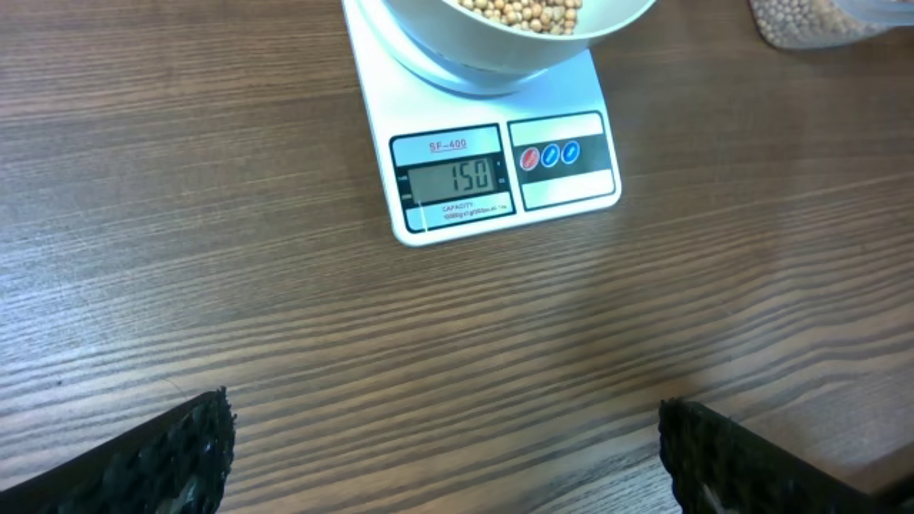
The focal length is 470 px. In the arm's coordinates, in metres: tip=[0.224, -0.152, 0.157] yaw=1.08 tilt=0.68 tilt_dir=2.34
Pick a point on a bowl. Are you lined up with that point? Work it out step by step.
Bowl: at (474, 42)
Where the gripper would land if it went straight down: (381, 374)
Error right in the picture ≈ 0.028 m
Error up in the picture ≈ 0.150 m
Picture right, in the arm's axes = (cos(yaw), sin(yaw)) = (cos(1.08), sin(1.08)) = (0.471, 0.882)
Picture up, in the arm's axes = (-sin(yaw), cos(yaw)) = (-0.882, 0.471)
Move = error right × picture right + error up × picture up = 0.028 × (0.471, 0.882) + 0.150 × (-0.882, 0.471) = (-0.119, 0.095) m
Goal = tip + move = (0.224, -0.152) + (-0.119, 0.095) = (0.105, -0.057) m
Distance to move = √((-0.119)² + 0.095²) = 0.152 m
Lined up (within 0.02 m)? 0.152 ≥ 0.02, so no
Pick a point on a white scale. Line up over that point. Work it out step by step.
White scale: at (493, 142)
Where the gripper would land if it went straight down: (381, 374)
Error right in the picture ≈ 0.059 m
Error up in the picture ≈ 0.134 m
Picture right, in the arm's axes = (cos(yaw), sin(yaw)) = (cos(1.08), sin(1.08)) = (0.471, 0.882)
Picture up, in the arm's axes = (-sin(yaw), cos(yaw)) = (-0.882, 0.471)
Move = error right × picture right + error up × picture up = 0.059 × (0.471, 0.882) + 0.134 × (-0.882, 0.471) = (-0.090, 0.115) m
Goal = tip + move = (0.224, -0.152) + (-0.090, 0.115) = (0.134, -0.037) m
Distance to move = √((-0.090)² + 0.115²) = 0.146 m
Already lined up (within 0.02 m)? 0.146 ≥ 0.02, so no
